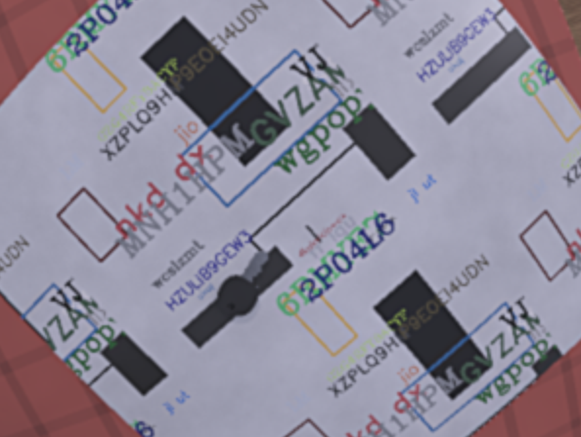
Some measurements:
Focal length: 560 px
Say the depth of the key seen at (241, 289). Answer in metres. Round it. Digits only. 0.33
What's the range from the camera to pixel (486, 304)? Answer in metres. Round it. Digits only. 0.34
please estimate depth for pixel (261, 418)
Answer in metres. Round it. Digits only. 0.35
Give me the range from the camera to pixel (527, 181). Answer in metres. Round it. Digits only. 0.33
